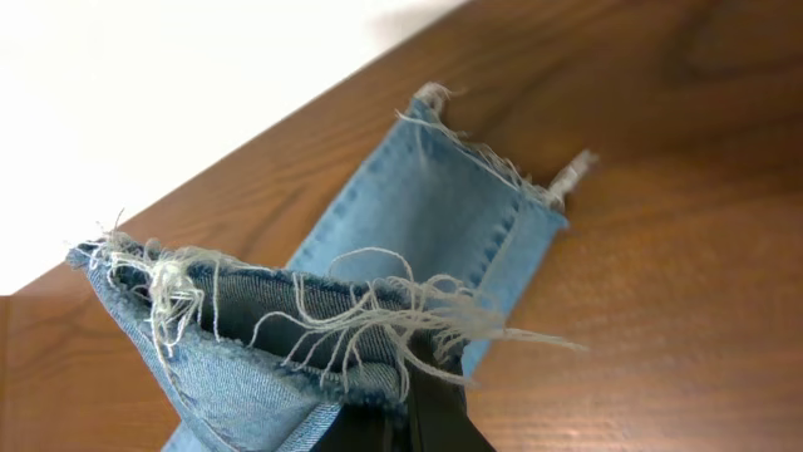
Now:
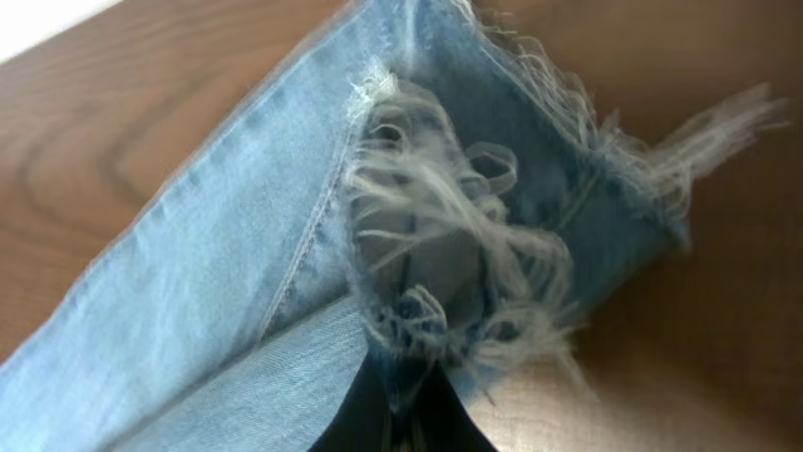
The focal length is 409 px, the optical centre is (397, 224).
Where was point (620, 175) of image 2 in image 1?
[532, 197]
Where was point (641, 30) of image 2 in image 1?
[527, 126]
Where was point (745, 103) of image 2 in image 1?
[579, 153]
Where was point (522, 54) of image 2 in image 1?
[474, 148]
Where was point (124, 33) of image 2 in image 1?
[236, 174]
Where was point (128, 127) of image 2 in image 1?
[250, 232]
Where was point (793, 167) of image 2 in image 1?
[605, 179]
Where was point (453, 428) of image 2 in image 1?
on the gripper
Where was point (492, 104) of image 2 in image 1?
[465, 176]
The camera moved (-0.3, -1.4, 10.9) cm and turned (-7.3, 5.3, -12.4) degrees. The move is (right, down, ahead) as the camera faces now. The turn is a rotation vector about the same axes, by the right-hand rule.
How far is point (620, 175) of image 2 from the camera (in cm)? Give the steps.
In image 1: (532, 197)
Lens distortion: small
With the camera's turn undone = (532, 197) rotated by (7.3, -5.3, 12.4) degrees = (501, 171)
Parallax in x = 501 − 620 = -119 px
Pixels from centre = 501 − 397 = 104 px
Depth = (focal length × move right − pixels from centre × move ahead) ÷ parallax = (409 × (-0.3) − 104 × 10.9) ÷ (-119) = (-122.7 − 1133.6) ÷ (-119) = -1256.3 ÷ (-119) = 10.6 cm
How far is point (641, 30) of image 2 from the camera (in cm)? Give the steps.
In image 1: (527, 126)
Lens distortion: small
With the camera's turn undone = (527, 126) rotated by (7.3, -5.3, 12.4) degrees = (514, 100)
Parallax in x = 514 − 641 = -127 px
Pixels from centre = 514 − 397 = 117 px
Depth = (focal length × move right − pixels from centre × move ahead) ÷ parallax = (409 × (-0.3) − 117 × 10.9) ÷ (-127) = (-122.7 − 1275.3) ÷ (-127) = -1398 ÷ (-127) = 11.0 cm
